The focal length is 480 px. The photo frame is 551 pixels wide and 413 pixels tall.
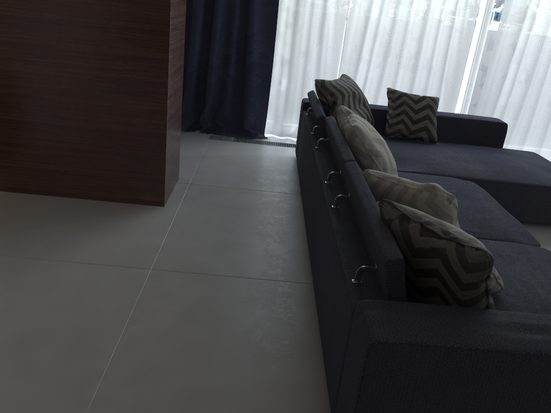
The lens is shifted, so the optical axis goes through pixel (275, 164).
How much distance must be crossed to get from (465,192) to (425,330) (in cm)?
168

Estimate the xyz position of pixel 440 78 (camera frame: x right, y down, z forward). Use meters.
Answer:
(1.47, -0.77, 4.23)

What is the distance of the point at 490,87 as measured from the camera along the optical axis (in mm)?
4267

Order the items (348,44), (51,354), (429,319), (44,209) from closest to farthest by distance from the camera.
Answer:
(429,319), (51,354), (44,209), (348,44)

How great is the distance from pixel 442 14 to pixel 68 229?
134 inches

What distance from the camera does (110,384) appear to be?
5.07 feet

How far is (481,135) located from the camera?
3769 mm

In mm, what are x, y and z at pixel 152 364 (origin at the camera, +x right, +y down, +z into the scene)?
(-428, 694, 1646)

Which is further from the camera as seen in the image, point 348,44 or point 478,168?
point 348,44

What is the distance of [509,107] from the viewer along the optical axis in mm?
4341

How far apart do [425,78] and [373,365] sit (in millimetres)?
3530

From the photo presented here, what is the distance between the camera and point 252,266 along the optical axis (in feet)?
7.56

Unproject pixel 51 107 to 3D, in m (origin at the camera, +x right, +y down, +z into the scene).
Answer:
(-1.23, -0.31, 2.61)

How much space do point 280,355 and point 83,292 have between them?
87 centimetres

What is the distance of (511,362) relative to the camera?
1.15m

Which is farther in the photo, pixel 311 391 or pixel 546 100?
pixel 546 100

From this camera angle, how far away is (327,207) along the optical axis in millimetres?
1978

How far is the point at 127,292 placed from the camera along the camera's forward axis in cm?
201

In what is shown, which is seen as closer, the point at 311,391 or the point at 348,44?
the point at 311,391

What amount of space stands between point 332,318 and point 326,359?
16 cm

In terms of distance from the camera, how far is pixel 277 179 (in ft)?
11.3

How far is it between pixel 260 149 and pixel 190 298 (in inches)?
84.8

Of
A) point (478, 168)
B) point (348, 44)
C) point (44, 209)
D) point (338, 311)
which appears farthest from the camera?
point (348, 44)
